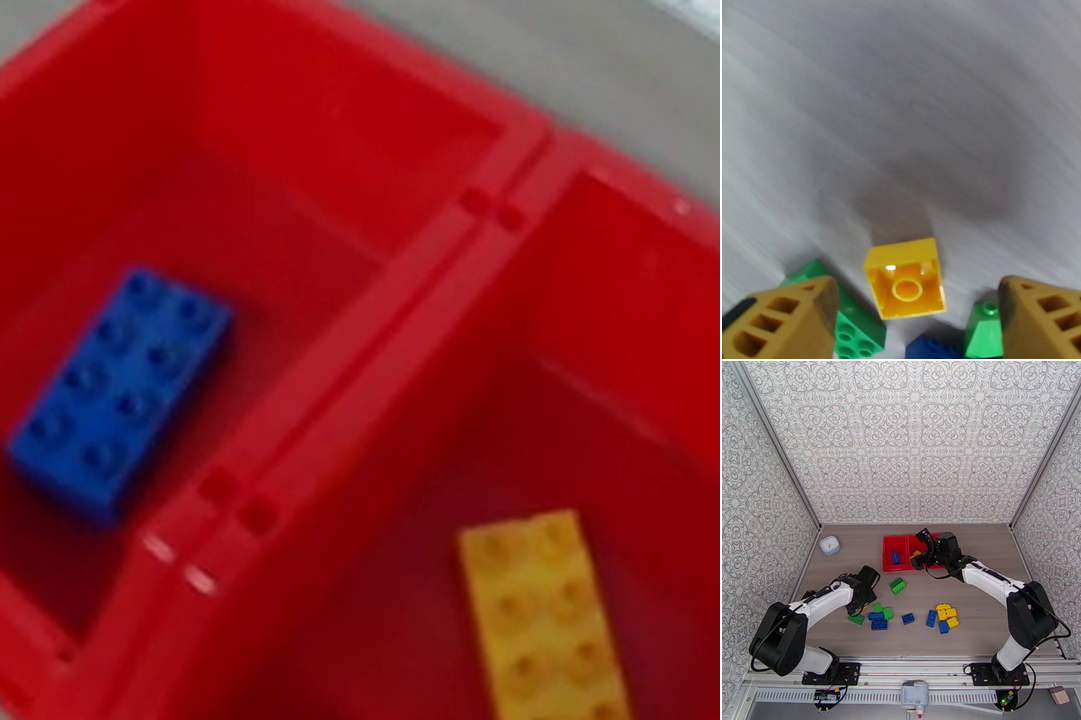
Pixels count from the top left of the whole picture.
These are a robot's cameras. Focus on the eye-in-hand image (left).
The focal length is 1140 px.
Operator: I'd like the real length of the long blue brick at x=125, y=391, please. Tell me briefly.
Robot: 6.8 cm end to end.
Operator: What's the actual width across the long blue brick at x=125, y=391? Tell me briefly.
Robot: Roughly 3.3 cm.
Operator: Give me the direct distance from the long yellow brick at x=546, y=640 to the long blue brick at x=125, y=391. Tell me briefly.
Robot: Looks like 12.2 cm.
